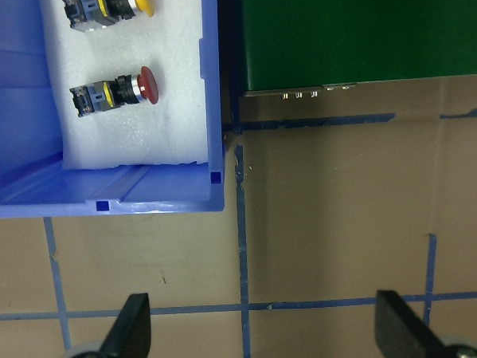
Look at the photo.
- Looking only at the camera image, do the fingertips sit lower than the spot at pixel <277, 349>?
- No
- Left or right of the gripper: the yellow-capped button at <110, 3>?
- Left
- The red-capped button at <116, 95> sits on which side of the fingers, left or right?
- Left
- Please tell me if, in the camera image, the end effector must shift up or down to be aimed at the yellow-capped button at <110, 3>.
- Up
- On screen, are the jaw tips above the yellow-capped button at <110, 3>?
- No
